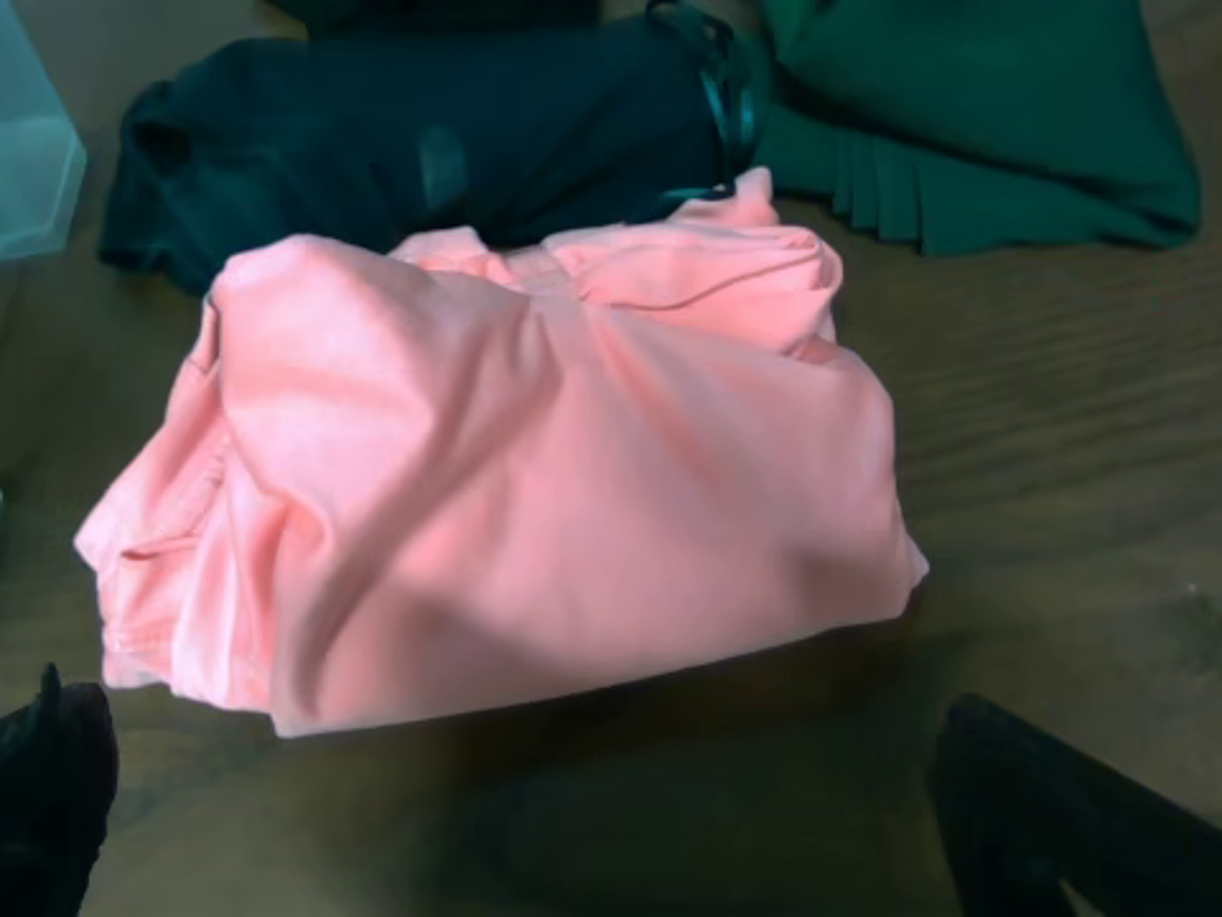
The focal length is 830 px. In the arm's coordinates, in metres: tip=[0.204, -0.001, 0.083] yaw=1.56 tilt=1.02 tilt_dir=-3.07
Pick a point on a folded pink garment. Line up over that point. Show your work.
Folded pink garment: at (530, 459)
Spot straight below the gripper: (580, 869)
Offset right in the picture ≈ -0.002 m
Offset up in the picture ≈ 0.056 m
Picture right, in the arm's axes = (cos(yaw), sin(yaw)) = (cos(1.56), sin(1.56)) = (0.011, 1.000)
Picture up, in the arm's axes = (-sin(yaw), cos(yaw)) = (-1.000, 0.011)
Move = offset right × picture right + offset up × picture up = -0.002 × (0.011, 1.000) + 0.056 × (-1.000, 0.011) = (-0.056, -0.001) m
New position = tip + move = (0.204, -0.001) + (-0.056, -0.001) = (0.148, -0.002) m
Distance to move = √((-0.056)² + (-0.001)²) = 0.056 m
Lined up before moving (within 0.02 m)? 0.056 ≥ 0.02, so no
